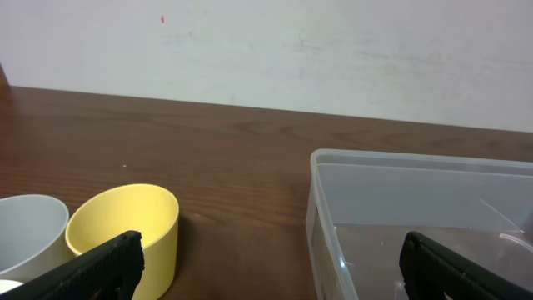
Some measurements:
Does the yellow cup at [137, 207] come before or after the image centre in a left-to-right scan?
before
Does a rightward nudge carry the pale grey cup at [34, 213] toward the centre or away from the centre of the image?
toward the centre
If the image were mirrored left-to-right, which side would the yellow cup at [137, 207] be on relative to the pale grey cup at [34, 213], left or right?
left
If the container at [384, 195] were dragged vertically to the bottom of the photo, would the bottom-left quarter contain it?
no
